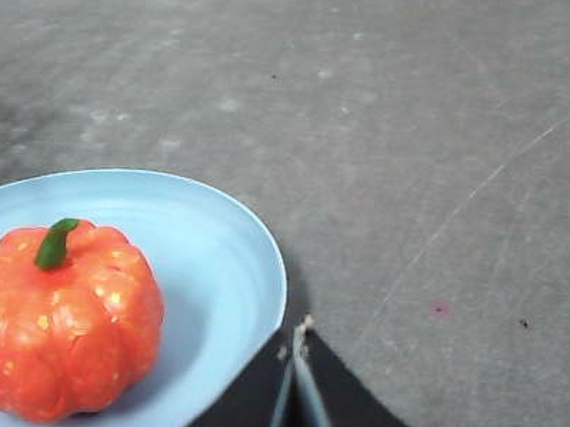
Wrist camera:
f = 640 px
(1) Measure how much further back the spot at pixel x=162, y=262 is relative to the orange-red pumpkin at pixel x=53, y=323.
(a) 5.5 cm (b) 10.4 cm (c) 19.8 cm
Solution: (b)
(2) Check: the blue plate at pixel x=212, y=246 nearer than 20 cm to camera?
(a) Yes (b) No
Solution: (b)
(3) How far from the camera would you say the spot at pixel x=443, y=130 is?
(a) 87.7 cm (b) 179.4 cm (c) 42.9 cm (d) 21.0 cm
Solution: (c)
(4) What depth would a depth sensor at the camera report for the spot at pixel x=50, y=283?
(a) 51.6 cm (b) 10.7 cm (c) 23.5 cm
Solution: (c)
